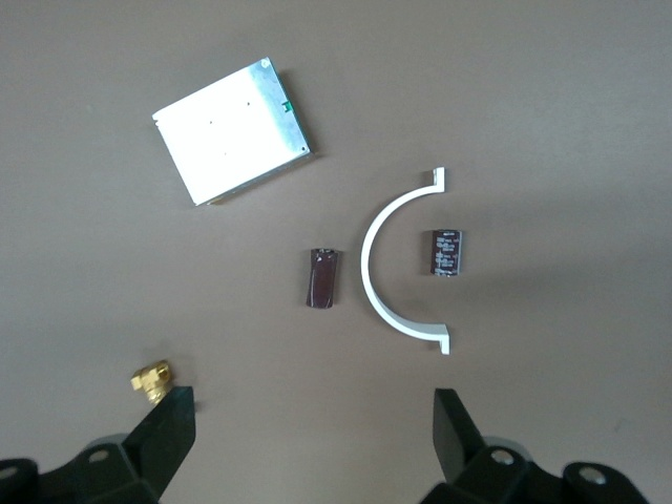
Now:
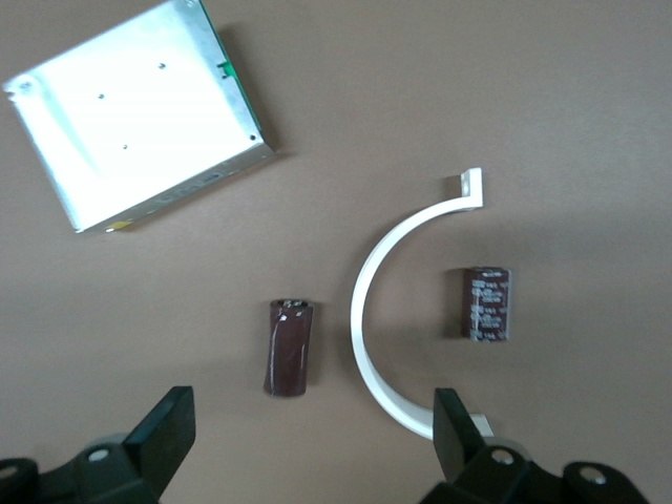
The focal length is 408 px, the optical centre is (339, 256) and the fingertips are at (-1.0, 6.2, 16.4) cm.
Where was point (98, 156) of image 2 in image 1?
[205, 161]
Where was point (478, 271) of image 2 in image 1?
[440, 232]
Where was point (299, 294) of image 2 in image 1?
[328, 245]
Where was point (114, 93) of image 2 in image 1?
[215, 122]
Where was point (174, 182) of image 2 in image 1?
[254, 176]
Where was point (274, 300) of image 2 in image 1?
[313, 249]
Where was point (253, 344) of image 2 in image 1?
[299, 276]
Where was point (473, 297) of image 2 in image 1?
[437, 248]
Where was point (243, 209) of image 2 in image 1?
[293, 191]
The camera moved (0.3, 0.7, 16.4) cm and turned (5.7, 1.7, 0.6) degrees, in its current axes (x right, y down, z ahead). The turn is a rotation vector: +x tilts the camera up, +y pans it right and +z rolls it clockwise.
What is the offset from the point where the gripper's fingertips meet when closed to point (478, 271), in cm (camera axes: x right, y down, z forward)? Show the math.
Same point in image 1: (440, 232)
Lens distortion: small
Without the rotation = (440, 232) rotated by (-5.7, -1.7, -0.6) degrees = (427, 272)
Shift in x = 427 - 478 = -51 px
Pixels from centre = 427 - 339 = 88 px
Depth = (focal length * move right - pixels from centre * move ahead) / shift = (408 * 0.3 - 88 * 16.4) / (-51) = (122.4 - 1443.2) / (-51) = -1320.8 / (-51) = 25.9 cm
Right of the camera = (x - centre x) * depth / focal length = (478 - 339) * 25.9 / 408 = 8.8 cm
Down from the camera = (y - centre y) * depth / focal length = (271 - 256) * 25.9 / 408 = 1.0 cm
From the fingertips = (right, down, depth) - fingertips = (8.8, 1.0, 25.9) - (-1.0, 6.2, 16.4) = (9.8, -5.2, 9.5) cm
Between the fingers? no
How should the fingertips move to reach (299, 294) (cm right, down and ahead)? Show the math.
Same point in image 1: (328, 245)
Lens distortion: small
Without the rotation = (328, 245) rotated by (-5.7, -1.7, -0.6) degrees = (316, 286)
Shift in x = 316 - 299 = 17 px
Pixels from centre = 316 - 339 = -23 px
Depth = (focal length * move right - pixels from centre * move ahead) / shift = (408 * 0.3 - (-23) * 16.4) / 17 = (122.4 - (-377.2)) / 17 = 499.6 / 17 = 29.4 cm
Right of the camera = (x - centre x) * depth / focal length = (299 - 339) * 29.4 / 408 = -2.9 cm
Down from the camera = (y - centre y) * depth / focal length = (294 - 256) * 29.4 / 408 = 2.7 cm
From the fingertips = (right, down, depth) - fingertips = (-2.9, 2.7, 29.4) - (-1.0, 6.2, 16.4) = (-1.9, -3.5, 13.0) cm
Between the fingers? no
